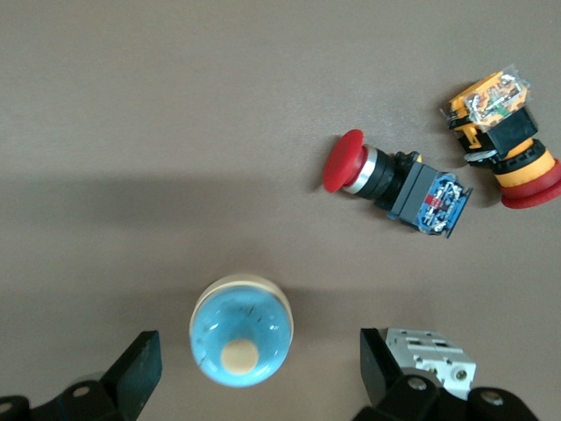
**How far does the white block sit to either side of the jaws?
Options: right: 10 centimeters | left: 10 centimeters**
right: 10 centimeters

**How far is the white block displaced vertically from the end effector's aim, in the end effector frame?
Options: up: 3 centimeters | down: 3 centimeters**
down: 3 centimeters

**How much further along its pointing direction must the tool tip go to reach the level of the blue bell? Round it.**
2 centimeters.

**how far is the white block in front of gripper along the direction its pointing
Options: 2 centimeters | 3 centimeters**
3 centimeters

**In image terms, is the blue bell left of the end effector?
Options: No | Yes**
Yes

